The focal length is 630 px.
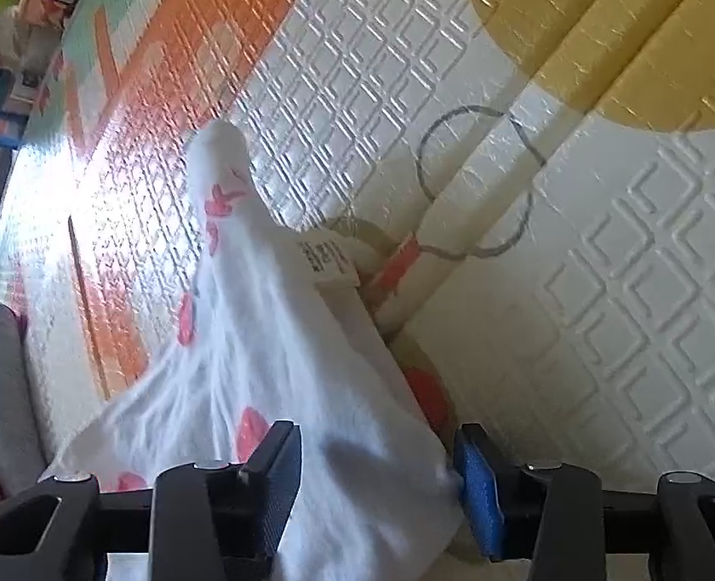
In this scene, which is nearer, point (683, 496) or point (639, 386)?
point (683, 496)

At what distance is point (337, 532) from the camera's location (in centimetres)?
15.0

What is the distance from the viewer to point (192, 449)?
0.228 metres

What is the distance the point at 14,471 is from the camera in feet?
1.383

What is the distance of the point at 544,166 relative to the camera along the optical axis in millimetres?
163

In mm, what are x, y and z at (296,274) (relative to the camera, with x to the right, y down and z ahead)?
(-15, -4, 157)

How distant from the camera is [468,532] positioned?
0.165m

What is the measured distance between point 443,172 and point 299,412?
8.7cm

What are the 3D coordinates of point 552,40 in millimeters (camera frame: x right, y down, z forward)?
(56, -72, 166)

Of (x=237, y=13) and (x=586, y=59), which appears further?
(x=237, y=13)

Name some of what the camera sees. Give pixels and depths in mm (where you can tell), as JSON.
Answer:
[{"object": "small label", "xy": [323, 258]}, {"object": "garment", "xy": [317, 361], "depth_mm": 147}]

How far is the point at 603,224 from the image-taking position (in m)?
0.149

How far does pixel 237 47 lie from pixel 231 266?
6.83 inches

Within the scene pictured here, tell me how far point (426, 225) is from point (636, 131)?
0.072m

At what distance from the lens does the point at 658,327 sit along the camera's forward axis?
0.135m

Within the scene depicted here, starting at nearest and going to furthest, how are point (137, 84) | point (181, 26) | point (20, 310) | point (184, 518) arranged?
point (184, 518)
point (181, 26)
point (137, 84)
point (20, 310)

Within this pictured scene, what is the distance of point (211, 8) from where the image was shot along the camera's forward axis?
324mm
